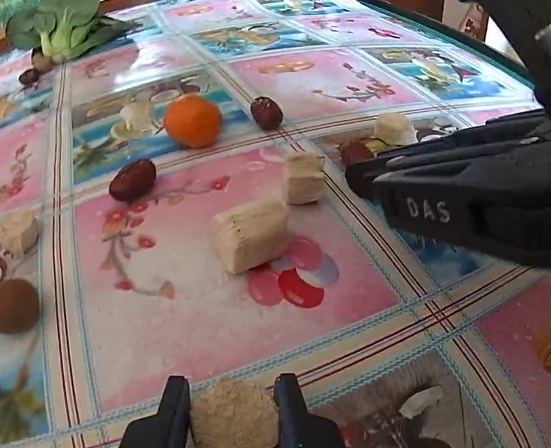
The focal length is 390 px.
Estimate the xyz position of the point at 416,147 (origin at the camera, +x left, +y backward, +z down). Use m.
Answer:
(-0.068, -0.177, -0.039)

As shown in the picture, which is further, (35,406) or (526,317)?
(526,317)

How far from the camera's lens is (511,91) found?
341 millimetres

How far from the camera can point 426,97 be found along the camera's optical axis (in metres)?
0.300

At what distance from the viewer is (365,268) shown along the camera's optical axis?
0.530 ft

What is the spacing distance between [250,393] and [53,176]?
0.198 metres

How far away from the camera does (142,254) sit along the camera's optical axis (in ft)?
0.555

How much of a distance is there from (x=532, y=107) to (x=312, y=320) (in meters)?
0.343

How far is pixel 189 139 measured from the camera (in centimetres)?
21.9

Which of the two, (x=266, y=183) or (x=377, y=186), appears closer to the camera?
(x=377, y=186)

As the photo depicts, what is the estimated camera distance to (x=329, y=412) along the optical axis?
4.52 inches

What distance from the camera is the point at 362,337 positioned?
0.447 ft

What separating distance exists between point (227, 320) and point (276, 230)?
40mm

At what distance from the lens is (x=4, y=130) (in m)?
0.284

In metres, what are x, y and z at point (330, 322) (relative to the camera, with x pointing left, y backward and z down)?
(-0.021, -0.142, 0.036)

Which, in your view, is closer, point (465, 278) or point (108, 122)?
point (465, 278)

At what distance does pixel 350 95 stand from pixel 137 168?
179 mm
